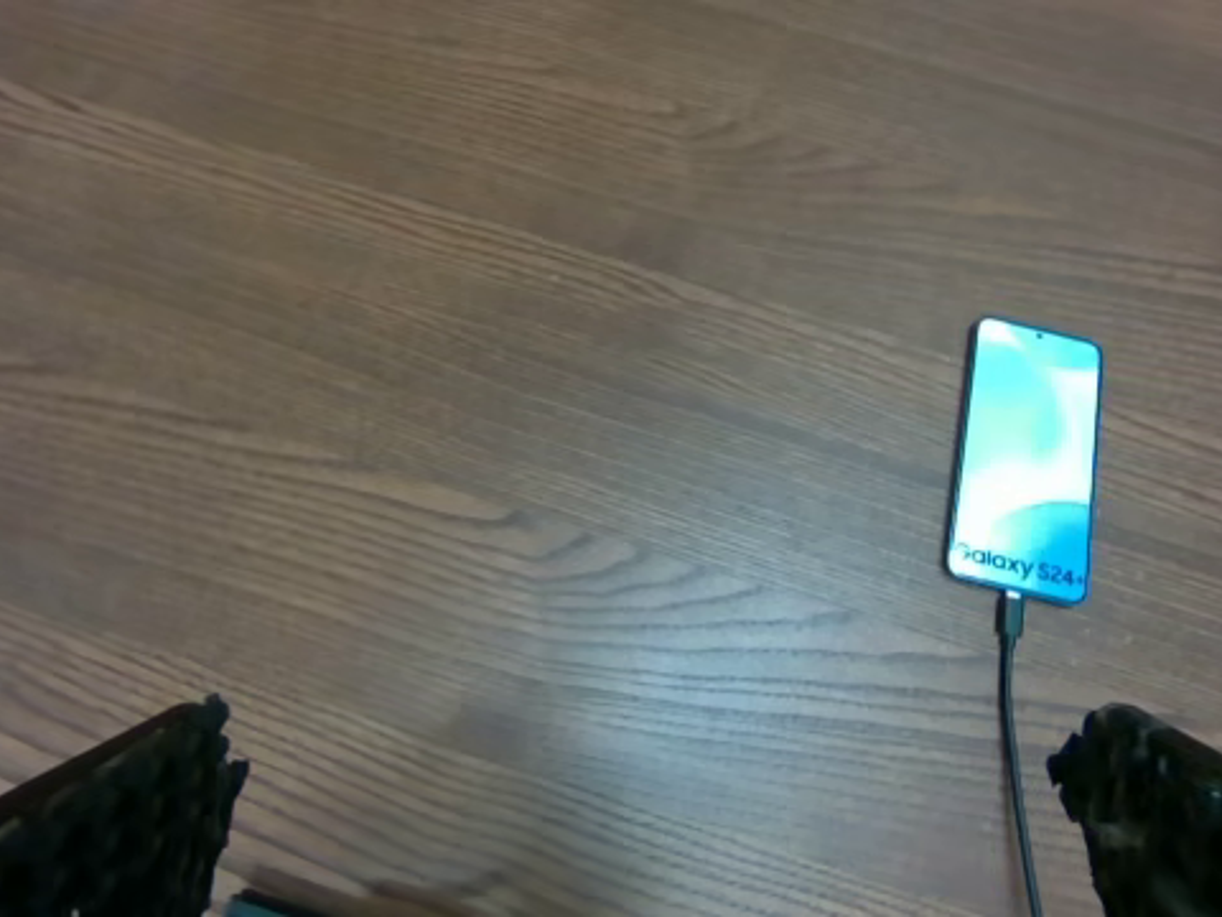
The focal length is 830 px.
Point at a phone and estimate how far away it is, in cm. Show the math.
Location: (1027, 447)
Endpoints: (957, 453), (1096, 468)
Span in pixels = √((1096 - 957)² + (468 - 453)²) = 140 px
Physical span ≈ 7.8 cm
Distance = focal length · physical span / span in pixels = 830 · 7.8 / 140 = 46.2 cm
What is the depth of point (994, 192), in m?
0.52
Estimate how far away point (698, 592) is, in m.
0.43
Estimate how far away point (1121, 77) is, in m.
0.56
